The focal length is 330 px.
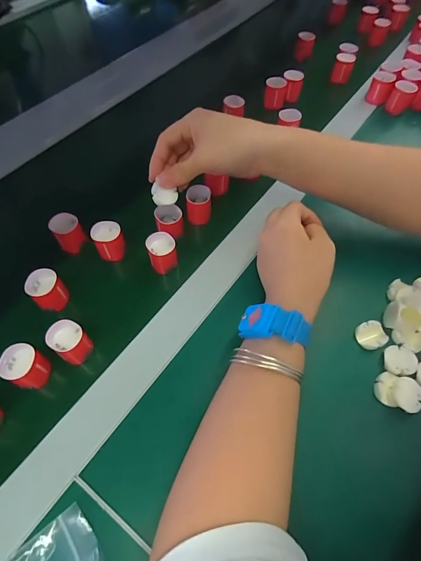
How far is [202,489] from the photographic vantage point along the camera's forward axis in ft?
0.646

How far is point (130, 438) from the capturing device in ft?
0.856

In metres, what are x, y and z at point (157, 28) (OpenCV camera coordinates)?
(-0.179, -0.859, 1.113)

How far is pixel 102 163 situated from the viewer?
0.591 metres

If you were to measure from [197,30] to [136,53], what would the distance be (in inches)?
5.81

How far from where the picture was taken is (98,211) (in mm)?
622

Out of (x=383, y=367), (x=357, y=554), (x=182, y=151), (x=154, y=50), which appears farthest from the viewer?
(x=154, y=50)

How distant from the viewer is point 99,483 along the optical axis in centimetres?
24.8

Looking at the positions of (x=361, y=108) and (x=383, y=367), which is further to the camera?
(x=361, y=108)

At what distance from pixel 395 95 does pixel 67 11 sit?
773 millimetres

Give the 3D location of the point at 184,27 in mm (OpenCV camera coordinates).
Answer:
(-51, -492, 635)

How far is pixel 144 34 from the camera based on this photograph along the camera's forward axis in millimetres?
1078

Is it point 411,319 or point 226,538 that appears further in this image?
point 411,319

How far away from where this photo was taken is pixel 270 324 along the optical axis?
0.829 feet

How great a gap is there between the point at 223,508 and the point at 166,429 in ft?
0.282

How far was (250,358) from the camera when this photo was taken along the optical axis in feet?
0.809

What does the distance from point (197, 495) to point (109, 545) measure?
87 millimetres

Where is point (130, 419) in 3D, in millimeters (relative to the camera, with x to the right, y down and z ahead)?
(-66, 114, 269)

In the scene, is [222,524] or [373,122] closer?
[222,524]

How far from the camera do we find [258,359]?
24.3 centimetres

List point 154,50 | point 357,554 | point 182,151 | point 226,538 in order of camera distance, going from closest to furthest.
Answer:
1. point 226,538
2. point 357,554
3. point 182,151
4. point 154,50

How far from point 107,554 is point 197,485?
0.289 ft

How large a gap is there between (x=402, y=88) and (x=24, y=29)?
2.548 feet
